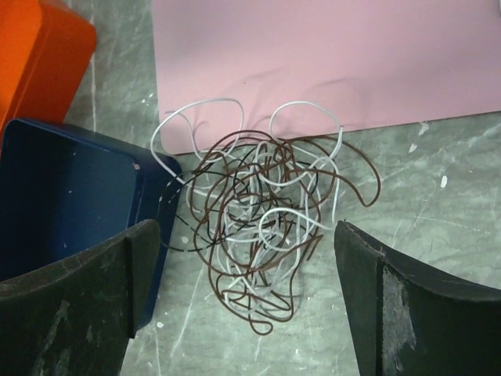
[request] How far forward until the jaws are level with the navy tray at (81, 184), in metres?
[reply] 0.163 metres
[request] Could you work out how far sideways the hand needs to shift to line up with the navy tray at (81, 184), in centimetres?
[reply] left 19.4 centimetres
